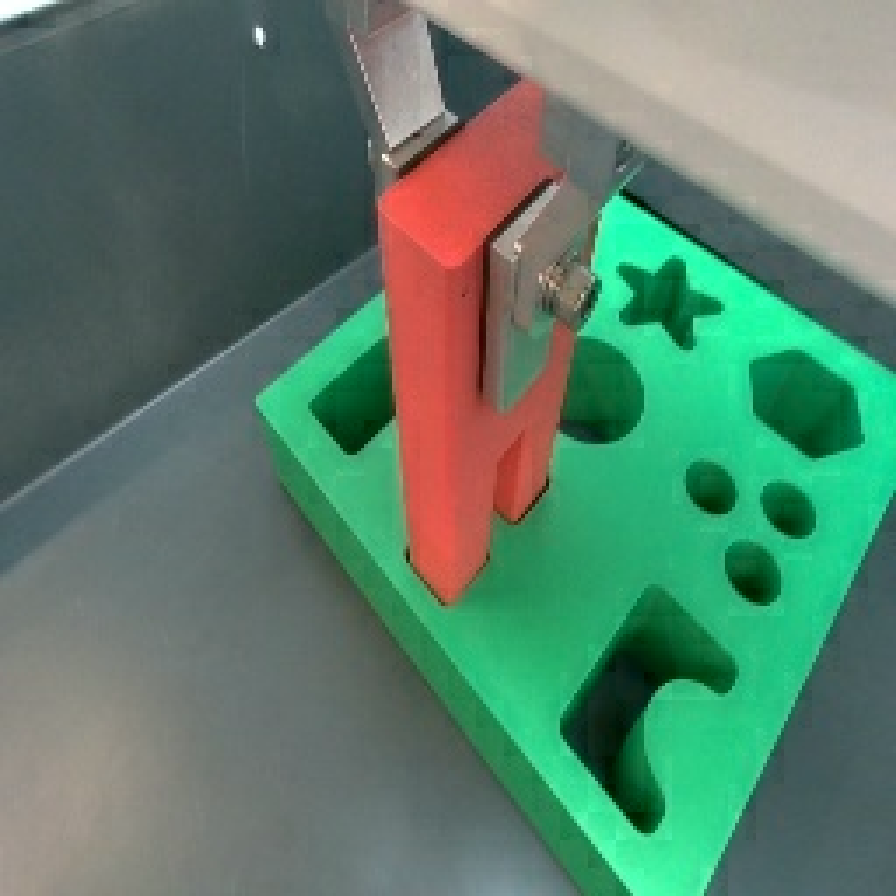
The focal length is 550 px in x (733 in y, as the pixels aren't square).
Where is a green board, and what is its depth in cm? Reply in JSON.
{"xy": [631, 659], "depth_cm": 24.7}
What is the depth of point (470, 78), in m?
0.401
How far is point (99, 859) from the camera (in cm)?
21.4
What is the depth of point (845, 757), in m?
0.227
